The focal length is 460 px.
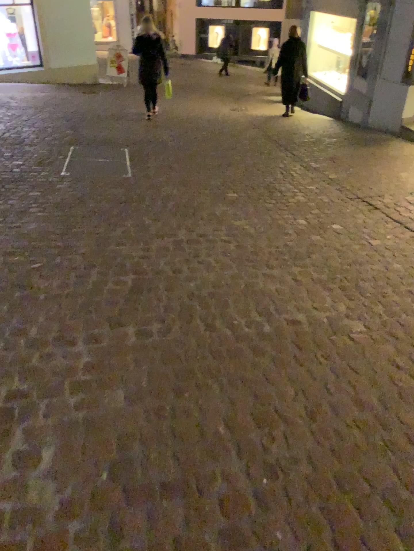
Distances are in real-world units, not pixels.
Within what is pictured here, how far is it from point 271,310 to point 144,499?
4.09ft

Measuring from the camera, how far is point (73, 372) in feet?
6.06

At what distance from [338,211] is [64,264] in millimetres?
2377

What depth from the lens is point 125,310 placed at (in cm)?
230

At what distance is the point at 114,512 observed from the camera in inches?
52.0

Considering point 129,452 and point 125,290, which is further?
point 125,290

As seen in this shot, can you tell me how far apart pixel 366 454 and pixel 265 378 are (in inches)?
18.9

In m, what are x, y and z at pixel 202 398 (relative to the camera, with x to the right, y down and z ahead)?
(-0.01, 0.50, 1.76)

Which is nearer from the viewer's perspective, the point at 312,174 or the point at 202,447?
the point at 202,447

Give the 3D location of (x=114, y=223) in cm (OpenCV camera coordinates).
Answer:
(-67, -33, 330)

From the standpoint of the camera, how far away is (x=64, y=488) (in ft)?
4.52

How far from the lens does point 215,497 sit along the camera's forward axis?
1381 millimetres

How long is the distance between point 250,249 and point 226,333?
0.99 metres

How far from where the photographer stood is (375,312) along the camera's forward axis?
96.0 inches

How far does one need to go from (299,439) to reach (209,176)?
333 centimetres

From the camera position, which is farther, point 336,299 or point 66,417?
point 336,299

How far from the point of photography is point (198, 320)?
2258mm

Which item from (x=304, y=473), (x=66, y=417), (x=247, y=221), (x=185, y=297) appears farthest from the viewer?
(x=247, y=221)

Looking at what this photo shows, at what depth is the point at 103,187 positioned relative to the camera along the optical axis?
407 cm

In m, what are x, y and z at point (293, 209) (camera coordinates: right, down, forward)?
(0.74, -0.52, 3.86)

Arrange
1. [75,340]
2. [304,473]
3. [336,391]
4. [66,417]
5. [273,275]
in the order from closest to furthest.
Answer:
[304,473] → [66,417] → [336,391] → [75,340] → [273,275]

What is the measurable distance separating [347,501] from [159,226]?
7.58ft

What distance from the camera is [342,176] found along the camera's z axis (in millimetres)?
4898
